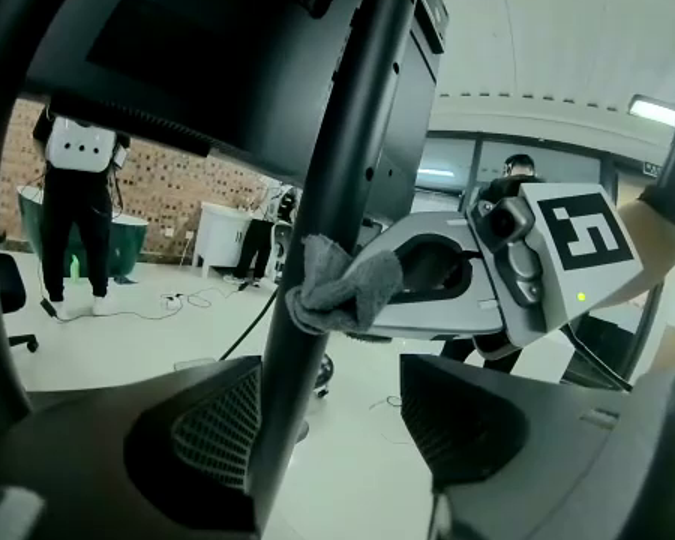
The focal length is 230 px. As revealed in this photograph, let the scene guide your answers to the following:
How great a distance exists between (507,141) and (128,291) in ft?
14.875

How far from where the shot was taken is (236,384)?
0.070 m

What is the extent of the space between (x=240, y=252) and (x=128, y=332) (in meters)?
1.550

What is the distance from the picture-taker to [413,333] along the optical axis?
133mm

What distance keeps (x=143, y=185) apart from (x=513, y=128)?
14.374 ft

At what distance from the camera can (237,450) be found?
7.0 cm

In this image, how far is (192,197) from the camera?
2319 millimetres

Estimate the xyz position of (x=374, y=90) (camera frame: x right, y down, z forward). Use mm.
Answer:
(27, -128, 133)

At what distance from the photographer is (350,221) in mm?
153

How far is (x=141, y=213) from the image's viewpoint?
77.14 inches

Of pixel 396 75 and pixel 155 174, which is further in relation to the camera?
pixel 155 174

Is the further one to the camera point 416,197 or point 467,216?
point 416,197

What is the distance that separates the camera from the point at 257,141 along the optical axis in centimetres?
17.6

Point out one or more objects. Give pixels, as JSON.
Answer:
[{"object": "grey cloth", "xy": [341, 284]}]

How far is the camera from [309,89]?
0.645 ft

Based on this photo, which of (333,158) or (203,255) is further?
(203,255)

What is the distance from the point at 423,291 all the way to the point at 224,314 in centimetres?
197.1

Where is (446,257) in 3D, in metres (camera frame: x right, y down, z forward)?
(0.081, -0.009, 0.160)
